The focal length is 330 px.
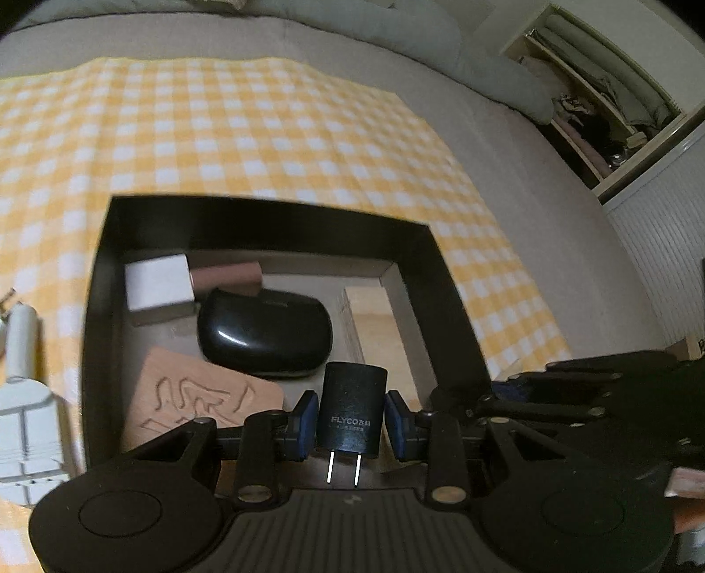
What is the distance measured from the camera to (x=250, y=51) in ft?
1.200

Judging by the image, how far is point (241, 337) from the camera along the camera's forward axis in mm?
160

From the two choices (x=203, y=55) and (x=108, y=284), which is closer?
(x=108, y=284)

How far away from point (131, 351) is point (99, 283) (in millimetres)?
52

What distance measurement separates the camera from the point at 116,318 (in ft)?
0.453

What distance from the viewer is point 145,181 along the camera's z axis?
0.202 metres

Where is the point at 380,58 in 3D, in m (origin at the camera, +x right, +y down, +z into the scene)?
(0.068, -0.609, 0.596)

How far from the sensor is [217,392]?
0.149 meters

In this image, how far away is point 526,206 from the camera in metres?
0.529

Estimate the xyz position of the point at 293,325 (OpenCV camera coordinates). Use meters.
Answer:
(-0.031, 0.004, 0.177)

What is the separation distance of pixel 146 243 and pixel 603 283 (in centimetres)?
82.0

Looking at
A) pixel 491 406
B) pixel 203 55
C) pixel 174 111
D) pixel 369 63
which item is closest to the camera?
pixel 491 406

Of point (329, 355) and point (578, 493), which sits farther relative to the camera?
point (329, 355)

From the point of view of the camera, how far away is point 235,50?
351 mm

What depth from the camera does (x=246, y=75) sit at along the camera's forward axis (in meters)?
0.316

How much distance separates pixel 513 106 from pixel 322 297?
123.6 centimetres

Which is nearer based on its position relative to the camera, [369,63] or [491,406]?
[491,406]

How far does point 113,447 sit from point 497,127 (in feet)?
3.228

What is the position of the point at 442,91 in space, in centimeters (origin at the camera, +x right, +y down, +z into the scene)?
(22.9, -56.9, 66.2)

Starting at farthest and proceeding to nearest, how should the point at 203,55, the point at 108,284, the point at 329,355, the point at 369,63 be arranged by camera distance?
the point at 369,63, the point at 203,55, the point at 329,355, the point at 108,284

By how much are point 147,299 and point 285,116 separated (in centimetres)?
26.4

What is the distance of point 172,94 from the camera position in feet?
0.828

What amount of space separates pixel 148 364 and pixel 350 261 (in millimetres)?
147
